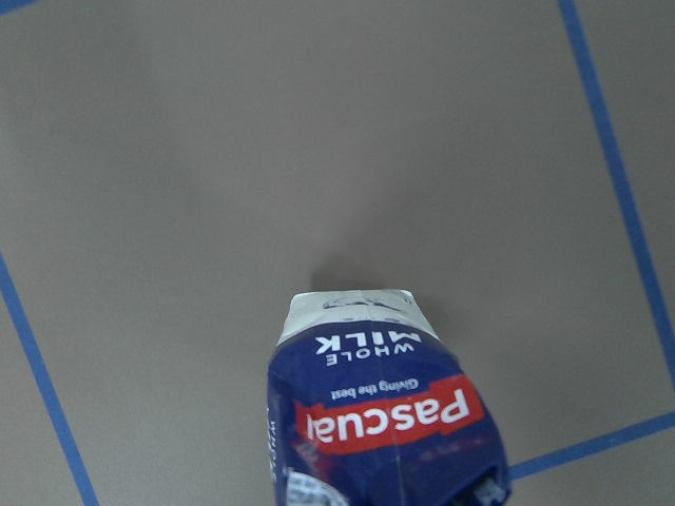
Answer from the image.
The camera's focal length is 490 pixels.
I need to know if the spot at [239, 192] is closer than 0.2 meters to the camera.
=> No
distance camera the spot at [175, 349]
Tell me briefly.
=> Roughly 0.332 meters from the viewpoint.
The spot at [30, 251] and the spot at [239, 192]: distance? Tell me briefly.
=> Somewhere around 0.148 meters.
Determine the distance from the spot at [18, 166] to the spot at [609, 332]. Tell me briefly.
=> I get 0.407 meters.
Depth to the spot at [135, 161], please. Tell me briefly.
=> That's 0.323 meters.
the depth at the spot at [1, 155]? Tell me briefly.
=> Maybe 0.324 meters.
